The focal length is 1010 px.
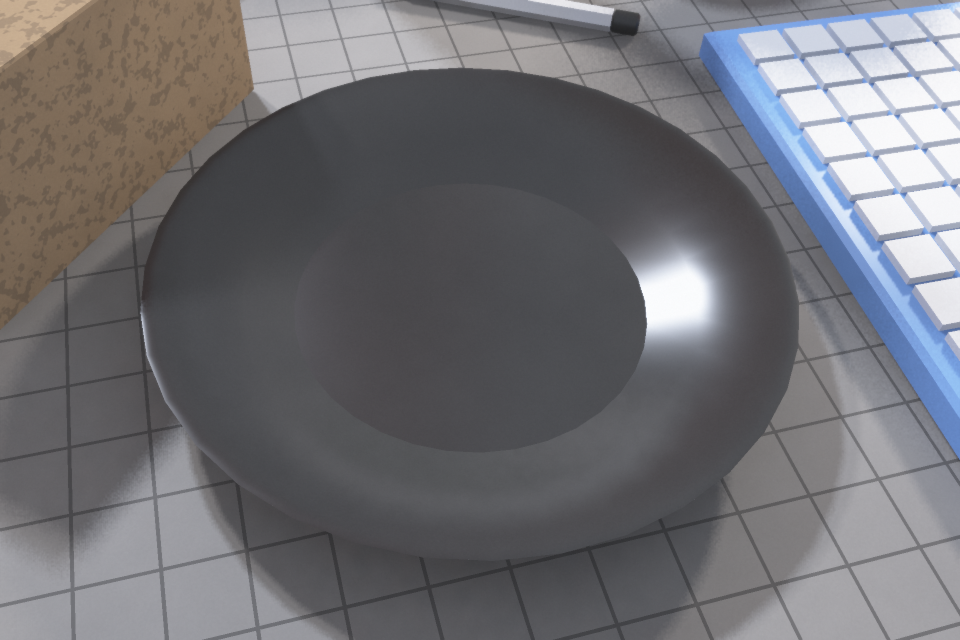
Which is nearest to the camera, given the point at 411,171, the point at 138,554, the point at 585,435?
the point at 138,554

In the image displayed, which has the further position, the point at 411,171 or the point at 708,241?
the point at 411,171

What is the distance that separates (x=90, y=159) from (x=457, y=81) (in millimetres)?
126

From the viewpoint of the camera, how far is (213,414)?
0.265 m

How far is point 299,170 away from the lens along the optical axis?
13.19 inches

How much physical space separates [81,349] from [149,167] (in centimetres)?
7.3

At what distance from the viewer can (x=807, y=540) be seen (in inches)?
10.60

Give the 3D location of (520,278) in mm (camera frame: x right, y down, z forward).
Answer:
(13, -13, 320)

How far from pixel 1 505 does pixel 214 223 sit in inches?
4.00

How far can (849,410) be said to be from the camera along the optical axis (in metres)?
0.297

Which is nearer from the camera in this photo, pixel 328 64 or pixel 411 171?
pixel 411 171

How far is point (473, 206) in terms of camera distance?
0.341m

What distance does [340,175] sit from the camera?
340mm

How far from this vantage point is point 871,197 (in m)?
0.336

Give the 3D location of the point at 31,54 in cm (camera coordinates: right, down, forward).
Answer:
(-12.2, -7.2, 27.4)

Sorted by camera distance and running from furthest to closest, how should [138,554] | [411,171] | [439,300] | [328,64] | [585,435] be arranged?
1. [328,64]
2. [411,171]
3. [439,300]
4. [585,435]
5. [138,554]

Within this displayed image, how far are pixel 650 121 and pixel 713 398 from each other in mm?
112

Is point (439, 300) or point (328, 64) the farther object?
point (328, 64)

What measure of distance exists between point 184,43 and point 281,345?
0.112 m

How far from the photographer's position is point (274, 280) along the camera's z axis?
31.2 centimetres

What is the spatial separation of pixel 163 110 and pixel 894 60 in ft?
0.879

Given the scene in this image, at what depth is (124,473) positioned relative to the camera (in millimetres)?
274

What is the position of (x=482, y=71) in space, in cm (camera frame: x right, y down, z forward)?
(0.1, -8.9, 36.0)
